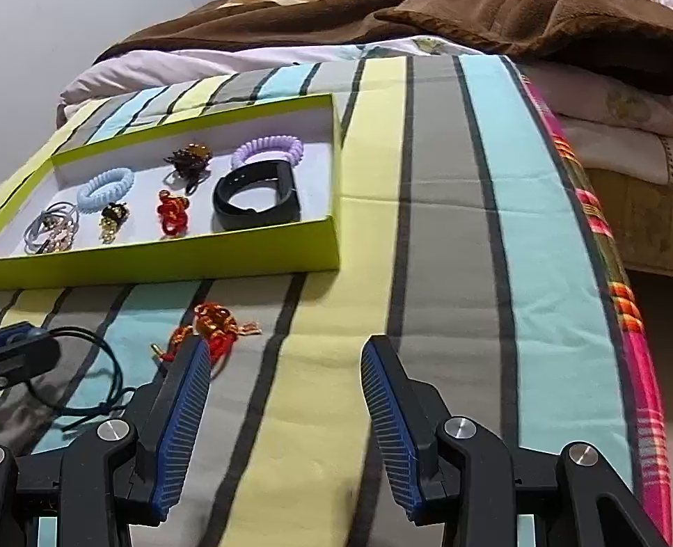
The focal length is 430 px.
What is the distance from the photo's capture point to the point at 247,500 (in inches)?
5.67

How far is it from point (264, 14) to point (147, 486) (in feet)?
2.87

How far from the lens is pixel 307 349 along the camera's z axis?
0.627 ft

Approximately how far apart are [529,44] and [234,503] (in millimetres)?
608

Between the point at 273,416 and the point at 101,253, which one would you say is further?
the point at 101,253

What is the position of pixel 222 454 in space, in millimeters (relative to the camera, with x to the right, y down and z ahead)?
(-44, 74, 159)

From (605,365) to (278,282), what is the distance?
16.5cm

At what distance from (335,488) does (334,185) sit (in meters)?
0.15

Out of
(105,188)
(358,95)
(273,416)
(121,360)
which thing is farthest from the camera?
(358,95)

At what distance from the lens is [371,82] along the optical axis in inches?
15.07

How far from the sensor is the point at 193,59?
657 millimetres

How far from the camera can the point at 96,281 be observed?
235 mm

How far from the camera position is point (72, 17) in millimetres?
1147

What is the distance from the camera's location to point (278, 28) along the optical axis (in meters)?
0.73

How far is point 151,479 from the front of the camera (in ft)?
0.22

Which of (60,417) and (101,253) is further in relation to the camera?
(101,253)

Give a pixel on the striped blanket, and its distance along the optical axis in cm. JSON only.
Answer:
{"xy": [432, 206], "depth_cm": 24.4}

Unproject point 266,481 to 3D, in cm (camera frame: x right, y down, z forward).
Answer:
(-2.5, 8.0, 14.9)
